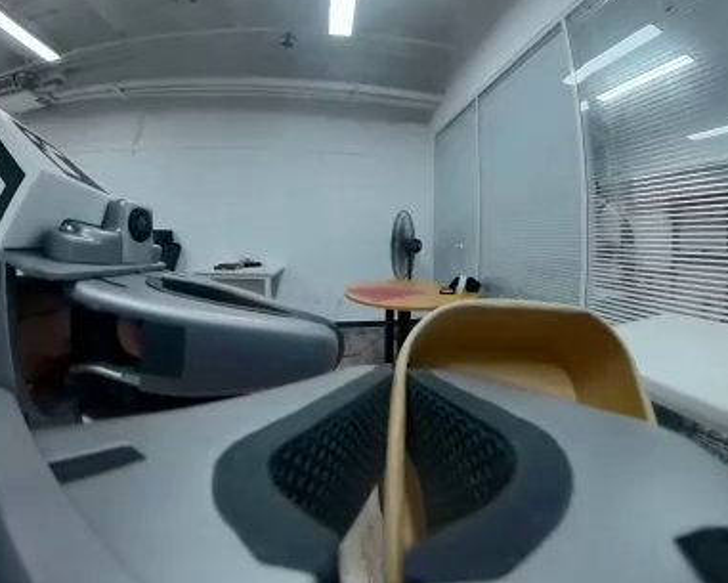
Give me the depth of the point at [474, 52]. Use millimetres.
1817 millimetres.
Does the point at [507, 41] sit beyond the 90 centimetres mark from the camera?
Yes.
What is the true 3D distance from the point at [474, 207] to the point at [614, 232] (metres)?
1.342 metres.
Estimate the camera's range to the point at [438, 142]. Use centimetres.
286.9 centimetres.
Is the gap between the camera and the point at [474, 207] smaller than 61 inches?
No.
